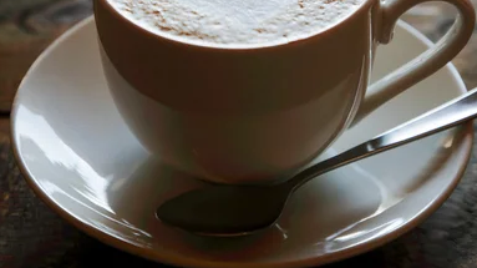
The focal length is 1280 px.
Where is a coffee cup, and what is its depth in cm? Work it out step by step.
Location: (252, 33)
Edge pixels: (99, 29), (468, 36)
Span in the image = sqrt((468 - 99)**2 + (36 - 29)**2) = 369 px
Real span ~ 11.4 cm
Distance from the camera = focal length * real span / span in the image = 1280 * 11.4 / 369 = 39.5 cm
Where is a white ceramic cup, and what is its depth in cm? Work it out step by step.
Location: (264, 81)
Edge pixels: (118, 107), (470, 36)
Span in the image = sqrt((470 - 118)**2 + (107 - 36)**2) = 359 px
Real span ~ 10.9 cm
Distance from the camera = focal length * real span / span in the image = 1280 * 10.9 / 359 = 38.9 cm
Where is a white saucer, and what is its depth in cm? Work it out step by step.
Location: (135, 182)
Edge pixels: (15, 152), (452, 186)
Span in the image = sqrt((452 - 15)**2 + (186 - 152)**2) = 438 px
Real span ~ 14.2 cm
Distance from the camera = focal length * real span / span in the image = 1280 * 14.2 / 438 = 41.5 cm
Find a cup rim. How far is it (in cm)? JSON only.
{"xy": [232, 47], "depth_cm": 36.8}
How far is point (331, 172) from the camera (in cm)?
42.3
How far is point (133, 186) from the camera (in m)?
0.416
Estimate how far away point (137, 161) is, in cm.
43.0
